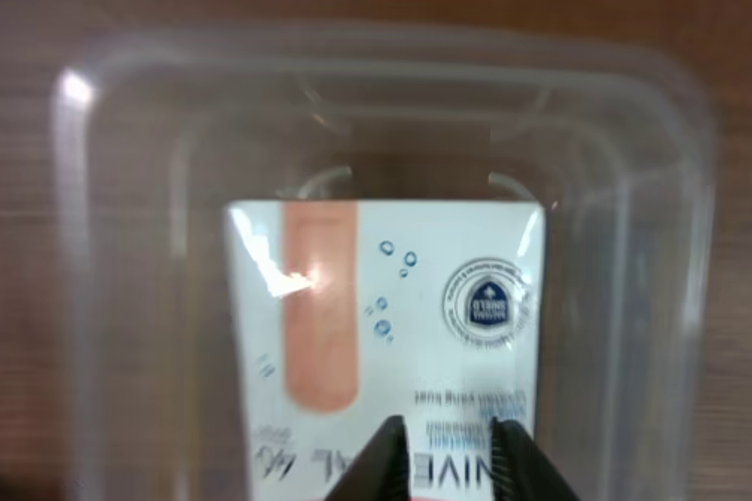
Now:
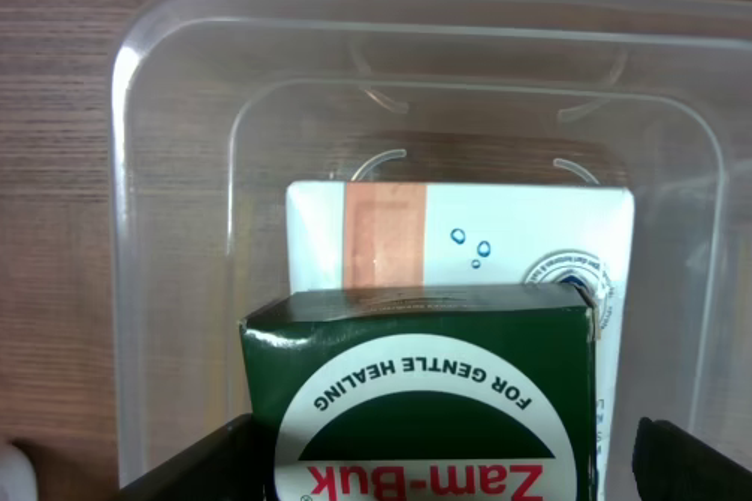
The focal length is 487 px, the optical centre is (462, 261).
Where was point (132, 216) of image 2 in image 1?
[81, 236]
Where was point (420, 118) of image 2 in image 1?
[363, 141]
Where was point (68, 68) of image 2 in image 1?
[17, 94]
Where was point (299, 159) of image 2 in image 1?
[251, 178]
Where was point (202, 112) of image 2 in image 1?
[154, 137]
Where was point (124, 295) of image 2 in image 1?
[74, 314]
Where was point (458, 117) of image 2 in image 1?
[398, 139]
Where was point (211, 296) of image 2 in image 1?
[163, 312]
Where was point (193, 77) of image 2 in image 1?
[145, 103]
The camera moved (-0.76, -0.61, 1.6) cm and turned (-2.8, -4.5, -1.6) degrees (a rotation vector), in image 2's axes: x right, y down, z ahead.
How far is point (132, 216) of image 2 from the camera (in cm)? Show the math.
In image 1: (81, 236)
Lens distortion: small
With the camera's turn undone = (81, 236) rotated by (2.8, 4.5, 1.6) degrees = (139, 205)
Shift in y = 205 - 216 = -11 px
Pixels from centre = 205 - 261 = -56 px
Depth = (focal length · move down - pixels from centre · move ahead) / shift = (487 · (-0.61) - (-56) · 1.6) / (-11) = (-297.07 - (-89.6)) / (-11) = -207.47 / (-11) = 18.9 cm
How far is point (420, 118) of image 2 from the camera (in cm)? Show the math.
In image 1: (363, 141)
Lens distortion: small
With the camera's turn undone = (363, 141) rotated by (2.8, 4.5, 1.6) degrees = (405, 115)
Shift in x = 405 - 420 = -15 px
Pixels from centre = 405 - 462 = -57 px
Depth = (focal length · move right - pixels from centre · move ahead) / shift = (487 · (-0.76) - (-57) · 1.6) / (-15) = (-370.12 - (-91.2)) / (-15) = -278.92 / (-15) = 18.6 cm
